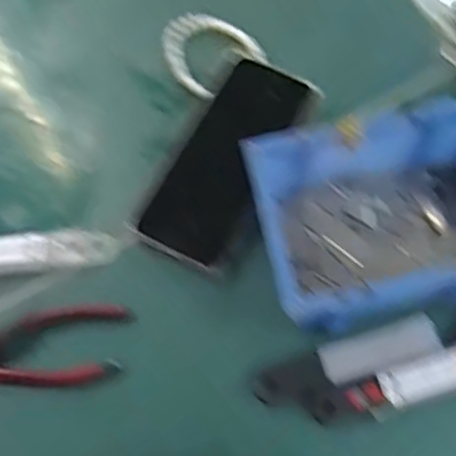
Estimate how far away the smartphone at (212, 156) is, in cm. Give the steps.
Opposite edges: (273, 68), (176, 259)
True size across the view ≈ 15.7 cm
Size in pixels = sqrt((273 - 176)^2 + (259 - 68)^2) = 214 px
Focal length ≈ 650 px
Distance from the camera = focal length * true size / size in pixels = 650 * 15.7 / 214 = 47.7 cm
